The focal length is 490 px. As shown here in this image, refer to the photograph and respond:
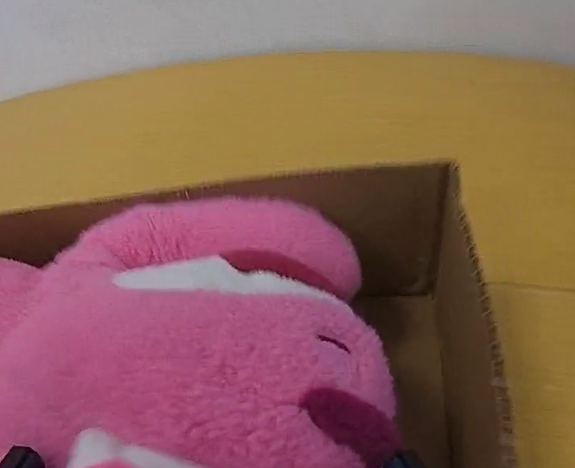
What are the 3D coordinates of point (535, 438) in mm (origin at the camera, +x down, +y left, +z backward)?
(94, -127, -208)

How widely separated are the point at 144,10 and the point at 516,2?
0.508 meters

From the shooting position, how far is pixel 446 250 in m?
0.228

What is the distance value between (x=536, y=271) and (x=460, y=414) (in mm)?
158

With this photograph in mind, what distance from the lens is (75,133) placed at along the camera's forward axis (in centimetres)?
56.3

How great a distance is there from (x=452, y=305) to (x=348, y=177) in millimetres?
73

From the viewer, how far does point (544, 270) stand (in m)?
0.294

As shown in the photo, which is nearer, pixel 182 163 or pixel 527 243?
pixel 527 243

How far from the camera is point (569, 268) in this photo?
0.292 meters

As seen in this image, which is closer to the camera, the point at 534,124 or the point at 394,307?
the point at 394,307

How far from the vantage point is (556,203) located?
0.345m

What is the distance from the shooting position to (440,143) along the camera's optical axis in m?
0.422

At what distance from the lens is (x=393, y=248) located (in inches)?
9.60

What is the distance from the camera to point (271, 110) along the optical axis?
0.513 metres

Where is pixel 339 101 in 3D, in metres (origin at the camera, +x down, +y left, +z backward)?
(-0.140, -0.057, -0.509)

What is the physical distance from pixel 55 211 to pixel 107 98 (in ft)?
1.461

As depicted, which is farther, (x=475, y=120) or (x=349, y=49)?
(x=349, y=49)
